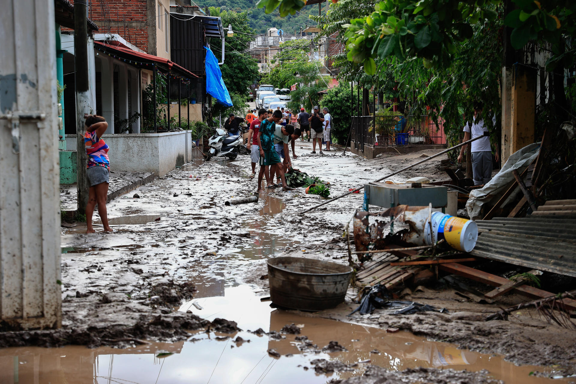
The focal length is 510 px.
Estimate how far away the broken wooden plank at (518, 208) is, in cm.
647.7
